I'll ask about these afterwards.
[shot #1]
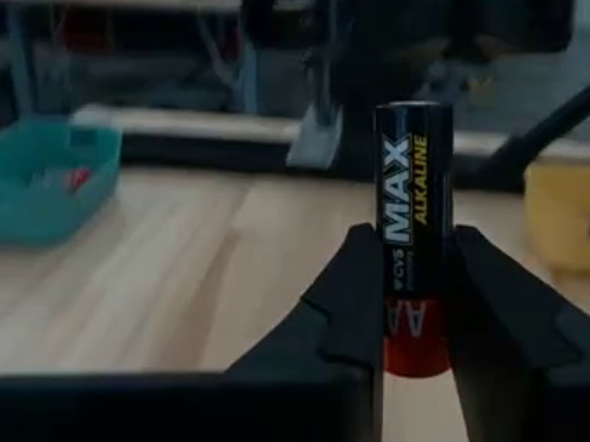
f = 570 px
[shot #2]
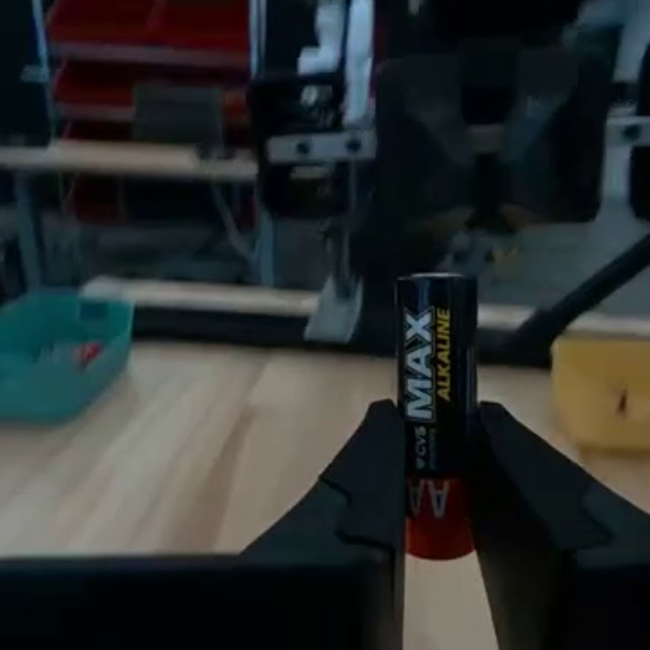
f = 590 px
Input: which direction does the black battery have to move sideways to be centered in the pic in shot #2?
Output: left
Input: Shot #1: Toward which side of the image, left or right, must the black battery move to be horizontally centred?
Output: left
